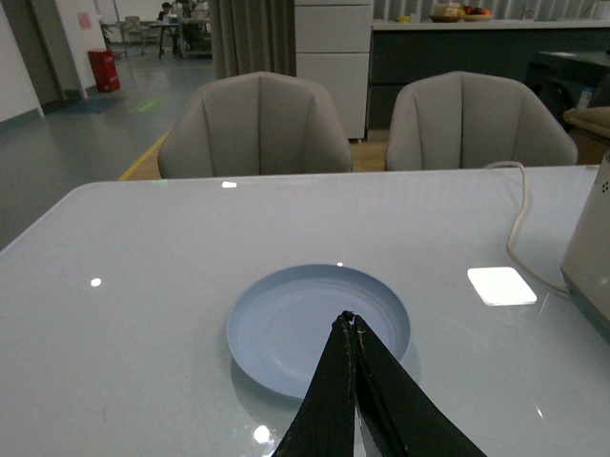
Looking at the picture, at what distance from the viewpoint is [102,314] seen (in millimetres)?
468

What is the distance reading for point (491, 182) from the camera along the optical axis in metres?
0.786

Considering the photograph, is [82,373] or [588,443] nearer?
[588,443]

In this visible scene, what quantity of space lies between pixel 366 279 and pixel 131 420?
0.294 meters

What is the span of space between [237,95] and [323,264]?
65.2 centimetres

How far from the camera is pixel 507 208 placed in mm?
686

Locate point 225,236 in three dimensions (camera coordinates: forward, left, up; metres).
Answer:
(0.622, 0.131, -0.005)

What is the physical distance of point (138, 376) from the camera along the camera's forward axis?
38.9 centimetres

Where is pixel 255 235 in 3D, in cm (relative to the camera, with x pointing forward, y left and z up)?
(62.3, 8.1, -0.3)

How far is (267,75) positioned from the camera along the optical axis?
1.002m

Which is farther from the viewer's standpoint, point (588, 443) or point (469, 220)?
point (469, 220)

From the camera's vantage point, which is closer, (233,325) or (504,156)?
(233,325)

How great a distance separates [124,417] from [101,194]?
21.21 inches

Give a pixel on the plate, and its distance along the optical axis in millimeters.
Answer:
(286, 320), 450 millimeters

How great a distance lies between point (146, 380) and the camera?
1.262 feet

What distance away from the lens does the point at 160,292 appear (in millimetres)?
502

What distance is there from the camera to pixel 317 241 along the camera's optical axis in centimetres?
60.4
